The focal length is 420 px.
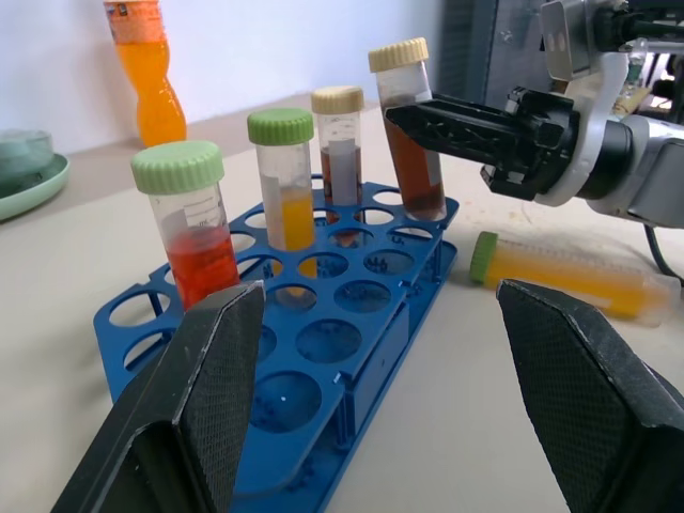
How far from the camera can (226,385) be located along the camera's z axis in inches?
2.88

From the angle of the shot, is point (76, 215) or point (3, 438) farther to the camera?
point (76, 215)

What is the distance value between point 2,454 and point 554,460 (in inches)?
8.70

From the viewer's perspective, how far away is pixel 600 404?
64 millimetres

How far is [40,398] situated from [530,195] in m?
0.29

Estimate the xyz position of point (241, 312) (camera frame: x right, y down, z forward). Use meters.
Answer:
(-0.020, 0.011, 0.085)

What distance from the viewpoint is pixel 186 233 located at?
170mm

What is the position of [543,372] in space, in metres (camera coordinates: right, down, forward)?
(0.039, 0.023, 0.081)

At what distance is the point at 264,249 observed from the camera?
0.802ft

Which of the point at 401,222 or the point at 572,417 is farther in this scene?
the point at 401,222

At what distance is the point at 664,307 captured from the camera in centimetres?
24.4

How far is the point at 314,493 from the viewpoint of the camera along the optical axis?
16.2cm

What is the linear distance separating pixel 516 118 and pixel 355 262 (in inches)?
4.73

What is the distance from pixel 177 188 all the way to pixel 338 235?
0.12m

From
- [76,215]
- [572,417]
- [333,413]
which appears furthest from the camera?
[76,215]

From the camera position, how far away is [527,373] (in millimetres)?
89

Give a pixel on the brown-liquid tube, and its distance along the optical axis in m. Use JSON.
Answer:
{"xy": [415, 171], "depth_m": 0.254}

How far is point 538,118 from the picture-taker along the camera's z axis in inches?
8.78
